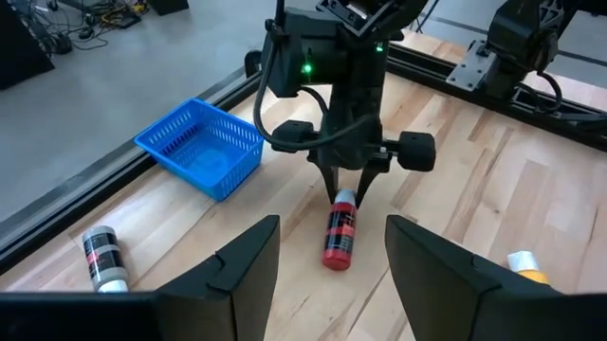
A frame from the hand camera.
**Tell the distance of the fingers tips to the red paint bottle at (340, 238).**
Approx. 24.9 centimeters.

